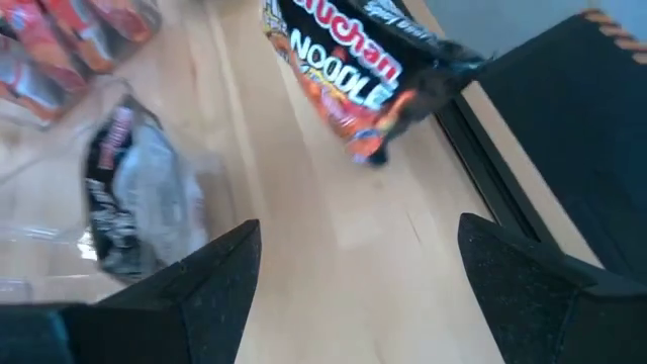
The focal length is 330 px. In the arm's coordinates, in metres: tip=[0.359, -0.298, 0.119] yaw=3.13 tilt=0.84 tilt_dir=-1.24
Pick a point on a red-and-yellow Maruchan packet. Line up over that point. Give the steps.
Red-and-yellow Maruchan packet: at (75, 18)
Where the gripper would land: (404, 279)
Offset right in the image ≈ -0.326 m
Offset up in the image ≈ 0.284 m
Image right, in the arm's axes = (cos(yaw), sin(yaw)) = (cos(3.13), sin(3.13)) = (-1.000, 0.012)
Image up, in the arm's axes = (-sin(yaw), cos(yaw)) = (-0.012, -1.000)
Move = offset right × image right + offset up × image up = -0.326 × (-1.000, 0.012) + 0.284 × (-0.012, -1.000) = (0.323, -0.288) m
Target = tip + move = (0.359, -0.298) + (0.323, -0.288) = (0.682, -0.586) m
Distance to move = √(0.323² + (-0.288)²) = 0.433 m
Lined up before moving (within 0.02 m)? 0.433 ≥ 0.02, so no
